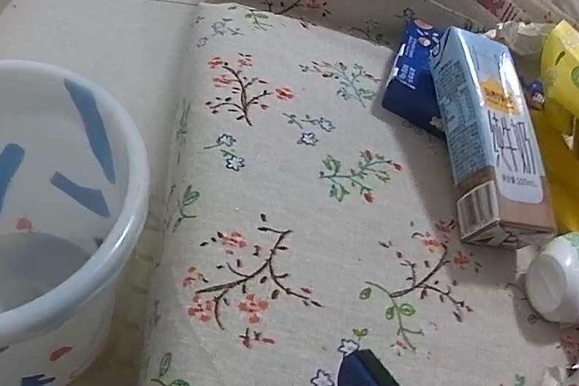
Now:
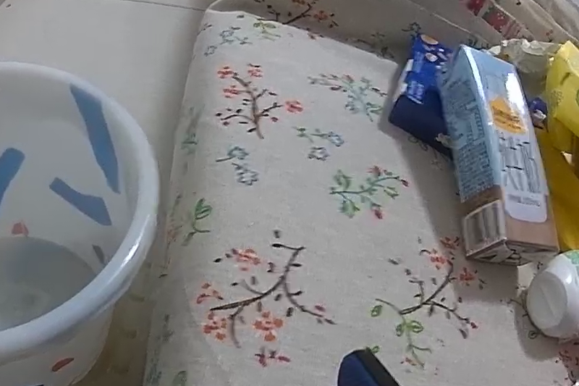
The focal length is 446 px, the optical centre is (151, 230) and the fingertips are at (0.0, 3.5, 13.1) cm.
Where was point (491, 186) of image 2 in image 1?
[483, 166]
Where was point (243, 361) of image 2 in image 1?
[227, 343]
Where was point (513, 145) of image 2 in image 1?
[506, 125]
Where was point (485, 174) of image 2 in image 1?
[478, 155]
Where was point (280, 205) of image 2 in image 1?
[267, 190]
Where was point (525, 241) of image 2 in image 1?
[520, 222]
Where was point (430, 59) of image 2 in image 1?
[424, 43]
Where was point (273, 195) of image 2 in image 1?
[260, 180]
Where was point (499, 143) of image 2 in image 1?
[491, 124]
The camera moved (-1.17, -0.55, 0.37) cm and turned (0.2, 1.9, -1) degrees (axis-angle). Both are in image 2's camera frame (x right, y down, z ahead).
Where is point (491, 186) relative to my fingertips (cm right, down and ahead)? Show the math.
Match in image 1: (483, 166)
Lens distortion: too large to triangulate
Depth by eye ~ 16.8 cm
Right of the camera ~ 16.4 cm
Down from the camera ~ -2.1 cm
From the fingertips = (right, down, depth) - fingertips = (16.4, -2.1, 16.8) - (0.0, 3.5, 13.1) = (16.4, -5.6, 3.7) cm
Between the fingers? no
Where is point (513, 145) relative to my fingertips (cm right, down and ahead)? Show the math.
Match in image 1: (506, 125)
Lens distortion: too large to triangulate
Depth by eye ~ 17.3 cm
Right of the camera ~ 19.0 cm
Down from the camera ~ -4.4 cm
From the fingertips = (right, down, depth) - fingertips = (19.0, -4.4, 17.3) - (0.0, 3.5, 13.1) = (19.0, -7.9, 4.2) cm
Between the fingers? no
